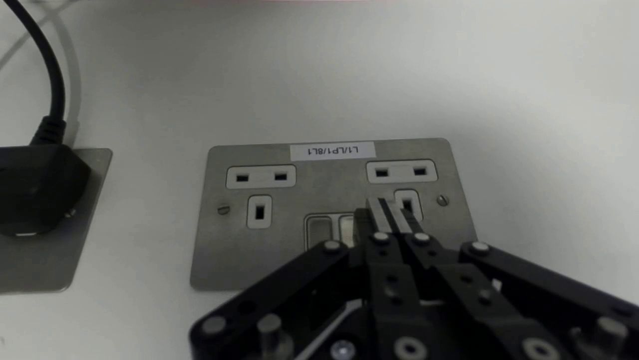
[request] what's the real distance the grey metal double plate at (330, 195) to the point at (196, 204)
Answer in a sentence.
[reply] The actual distance between the grey metal double plate at (330, 195) and the point at (196, 204) is close to 0.075 meters.
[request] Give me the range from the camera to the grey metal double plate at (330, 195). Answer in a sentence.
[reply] The camera sees the grey metal double plate at (330, 195) at a depth of 0.192 meters.
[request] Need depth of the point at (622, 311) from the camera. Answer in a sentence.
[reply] From where the picture was taken, the point at (622, 311) is about 0.090 meters away.
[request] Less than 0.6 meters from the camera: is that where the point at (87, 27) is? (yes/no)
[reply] yes
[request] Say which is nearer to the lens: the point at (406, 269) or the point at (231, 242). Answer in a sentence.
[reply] Looking at the point at (406, 269) and the point at (231, 242), the camera sits closer to the point at (406, 269).
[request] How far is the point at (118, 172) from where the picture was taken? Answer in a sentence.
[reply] The depth of the point at (118, 172) is 0.203 meters.
